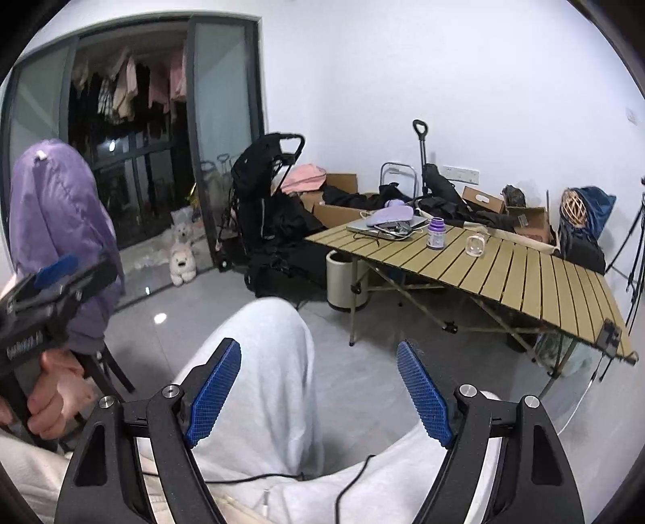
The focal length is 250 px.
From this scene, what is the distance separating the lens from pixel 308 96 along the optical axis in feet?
5.965

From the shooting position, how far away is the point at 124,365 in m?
1.027

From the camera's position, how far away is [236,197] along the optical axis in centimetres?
138.4

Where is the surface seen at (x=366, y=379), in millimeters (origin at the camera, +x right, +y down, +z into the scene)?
(178, 397, 876)

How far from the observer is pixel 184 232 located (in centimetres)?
233.6

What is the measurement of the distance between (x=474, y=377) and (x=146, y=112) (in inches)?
142.23

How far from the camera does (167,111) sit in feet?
6.973

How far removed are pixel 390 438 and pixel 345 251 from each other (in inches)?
24.45

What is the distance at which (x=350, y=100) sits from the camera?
1604 mm

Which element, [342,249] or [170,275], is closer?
[342,249]

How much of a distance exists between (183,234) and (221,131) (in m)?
1.189

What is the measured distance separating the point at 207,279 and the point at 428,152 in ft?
6.216

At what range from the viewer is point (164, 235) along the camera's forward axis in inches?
109.61

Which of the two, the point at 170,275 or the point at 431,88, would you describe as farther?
the point at 170,275

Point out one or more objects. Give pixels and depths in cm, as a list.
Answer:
- small jar (437, 233): 73.0 cm
- fluffy toy dog (182, 262): 190.6 cm
- soft purple cloth (393, 213): 96.3 cm
- little cup (475, 245): 70.3 cm
- cream bin (343, 282): 120.5 cm

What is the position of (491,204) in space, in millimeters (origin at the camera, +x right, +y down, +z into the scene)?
(807, -324, 942)

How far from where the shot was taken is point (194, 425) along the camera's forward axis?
0.064m

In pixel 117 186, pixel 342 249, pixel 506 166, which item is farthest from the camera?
pixel 117 186
